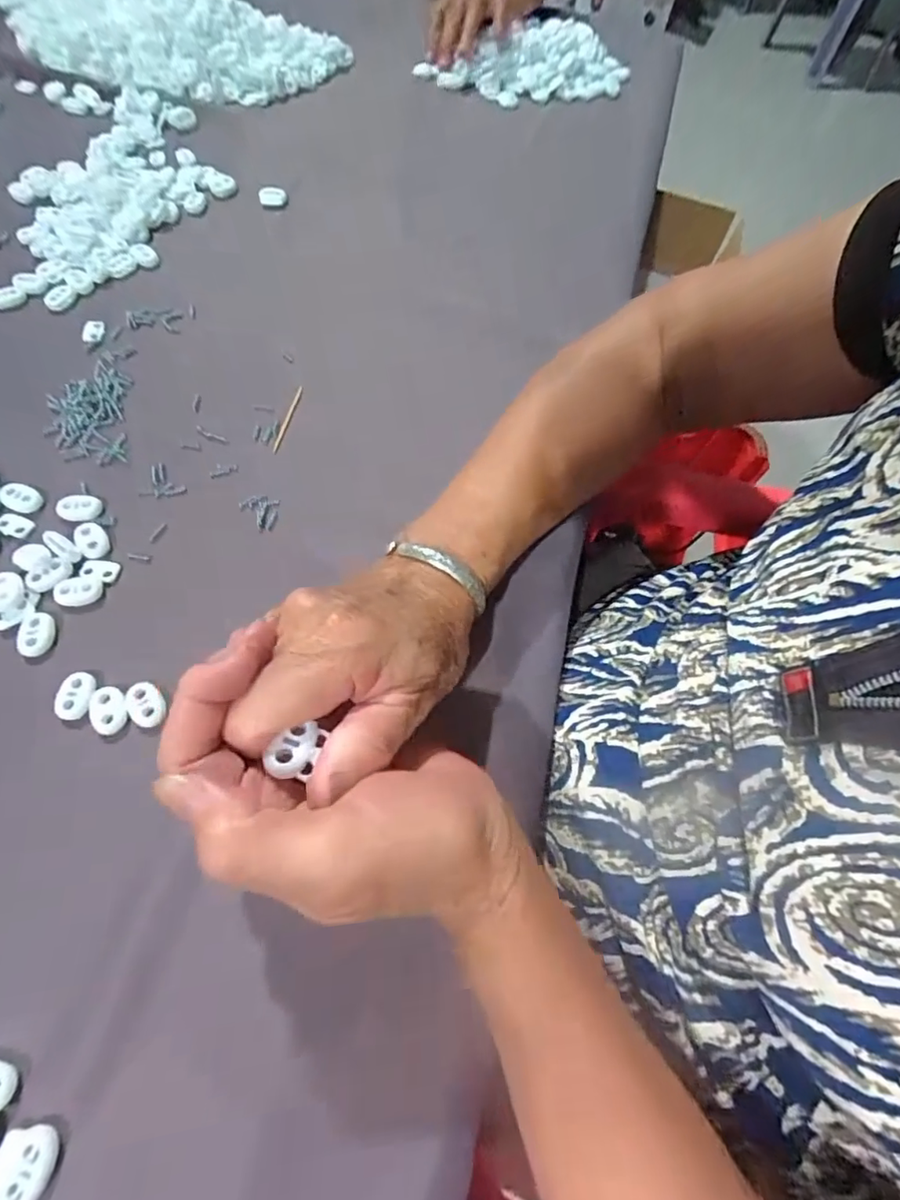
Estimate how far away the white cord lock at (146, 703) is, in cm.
25.6
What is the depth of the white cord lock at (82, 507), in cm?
29.9
